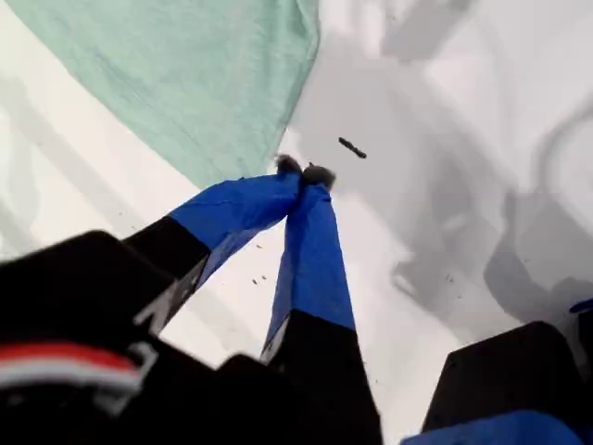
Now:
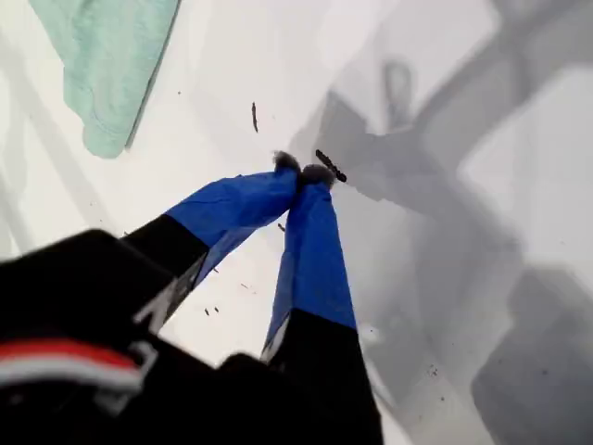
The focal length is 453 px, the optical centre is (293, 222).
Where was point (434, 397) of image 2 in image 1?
[456, 293]
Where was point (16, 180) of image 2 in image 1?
[25, 207]
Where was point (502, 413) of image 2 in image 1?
[507, 290]
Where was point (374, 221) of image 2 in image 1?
[394, 173]
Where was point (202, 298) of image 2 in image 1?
[248, 269]
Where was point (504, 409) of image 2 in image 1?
[508, 287]
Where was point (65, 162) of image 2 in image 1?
[85, 180]
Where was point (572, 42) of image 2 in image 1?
out of view
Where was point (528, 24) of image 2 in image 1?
out of view
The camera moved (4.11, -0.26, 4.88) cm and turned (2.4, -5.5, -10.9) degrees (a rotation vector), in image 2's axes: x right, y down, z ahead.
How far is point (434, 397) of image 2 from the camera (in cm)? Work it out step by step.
In image 1: (456, 293)
Lens distortion: small
Corrected for the turn = (456, 293) rotated by (-2.4, 5.5, 10.9) degrees = (489, 351)
Disparity in x = 489 − 434 = 55 px
Pixels from centre = 489 − 293 = 196 px
Depth = (focal length × move right − pixels from centre × move ahead) ÷ disparity = (453 × 4.11 − 196 × 4.88) ÷ 55 = (1861.83 − 956.48) ÷ 55 = 905.35 ÷ 55 = 16.5 cm
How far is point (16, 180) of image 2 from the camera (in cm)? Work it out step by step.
In image 1: (25, 207)
Lens distortion: small
Corrected for the turn = (25, 207) rotated by (-2.4, 5.5, 10.9) degrees = (86, 182)
Disparity in x = 86 − 16 = 70 px
Pixels from centre = 86 − 293 = -207 px
Depth = (focal length × move right − pixels from centre × move ahead) ÷ disparity = (453 × 4.11 − (-207) × 4.88) ÷ 70 = (1861.83 − (-1010.16)) ÷ 70 = 2871.99 ÷ 70 = 41.0 cm
